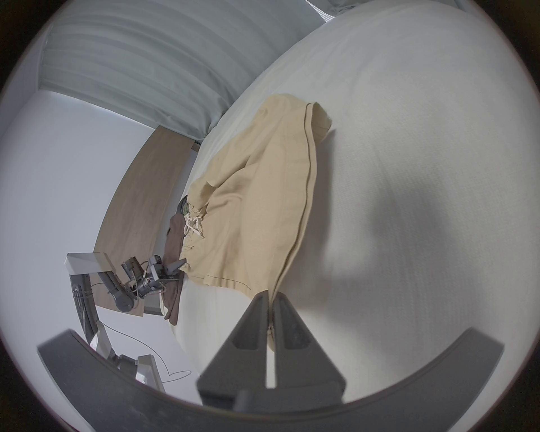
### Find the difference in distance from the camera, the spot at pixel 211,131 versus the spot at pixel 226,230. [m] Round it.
approx. 0.84 meters

